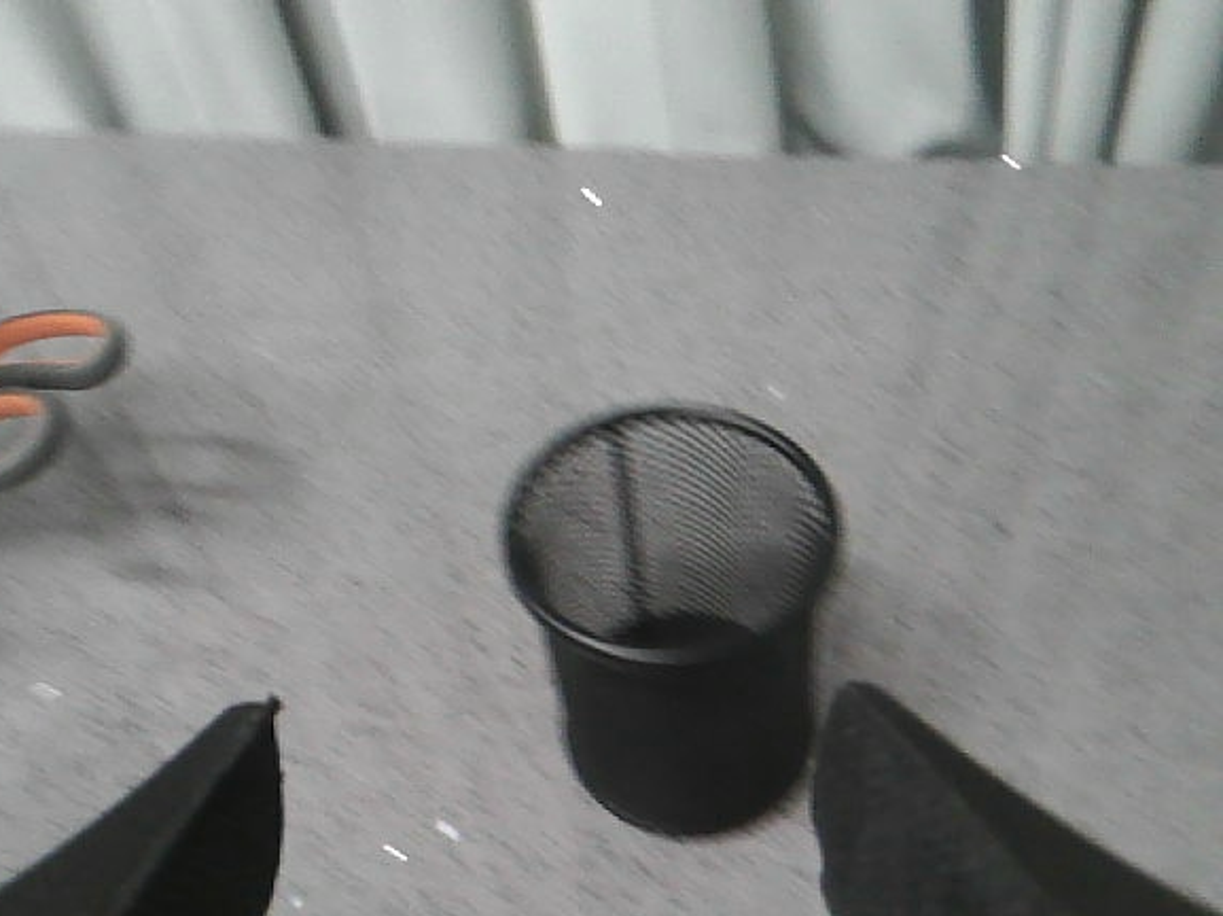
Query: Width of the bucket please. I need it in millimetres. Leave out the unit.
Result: 76
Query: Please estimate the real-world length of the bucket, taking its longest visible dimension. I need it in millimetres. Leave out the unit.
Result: 125
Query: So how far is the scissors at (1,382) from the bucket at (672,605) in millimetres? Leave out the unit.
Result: 249
